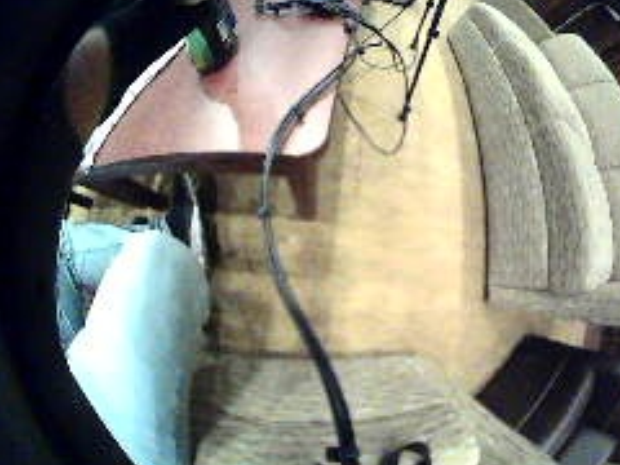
Judging from the image, how far is the point at [443, 238] from the point at [440, 94] in cm?
82.8 centimetres

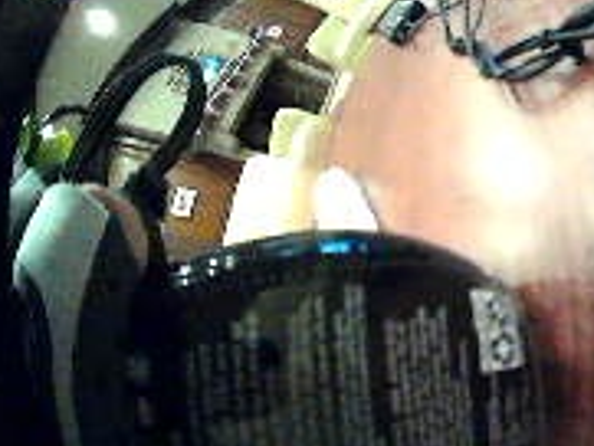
Judging from the image, how far is the point at [461, 211] from the point at [339, 129] in cm?
35.5 centimetres

